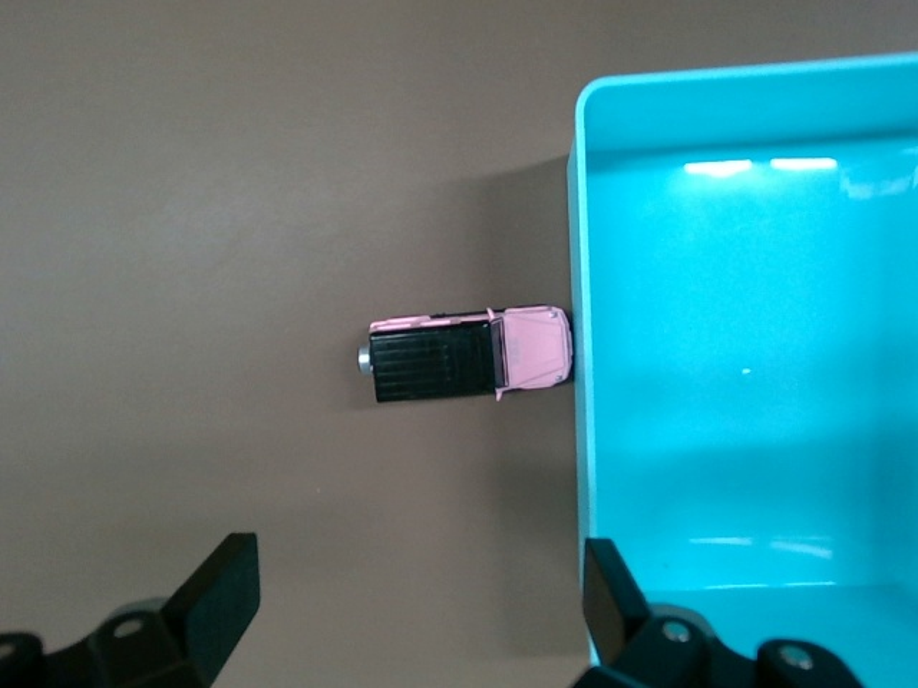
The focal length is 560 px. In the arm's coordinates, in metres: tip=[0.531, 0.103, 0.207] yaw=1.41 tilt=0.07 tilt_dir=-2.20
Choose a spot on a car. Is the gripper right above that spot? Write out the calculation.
Car: at (485, 351)
Where the gripper would land: (464, 407)
Error right in the picture ≈ 0.014 m
Error up in the picture ≈ 0.042 m
Picture right, in the arm's axes = (cos(yaw), sin(yaw)) = (cos(1.41), sin(1.41)) = (0.160, 0.987)
Picture up, in the arm's axes = (-sin(yaw), cos(yaw)) = (-0.987, 0.160)
Move = error right · picture right + error up · picture up = 0.014 · (0.160, 0.987) + 0.042 · (-0.987, 0.160) = (-0.039, 0.021) m
Goal = tip + move = (0.531, 0.103) + (-0.039, 0.021) = (0.492, 0.124) m
Distance to move = √((-0.039)² + 0.021²) = 0.044 m
Lined up (within 0.02 m)? 0.044 ≥ 0.02, so no
